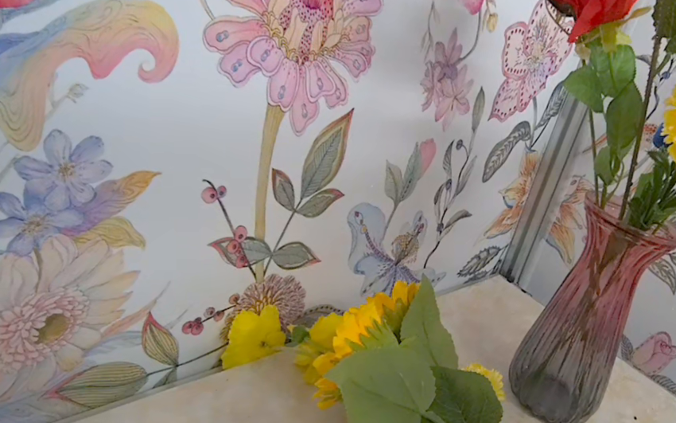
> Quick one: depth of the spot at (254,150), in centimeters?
The spot at (254,150) sits about 45.3 cm away.
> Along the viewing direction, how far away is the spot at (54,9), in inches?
It's 13.4 in away.
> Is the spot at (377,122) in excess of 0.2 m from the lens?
yes
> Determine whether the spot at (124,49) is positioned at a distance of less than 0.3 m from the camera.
no
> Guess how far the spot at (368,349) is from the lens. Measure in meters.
Its depth is about 0.392 m.
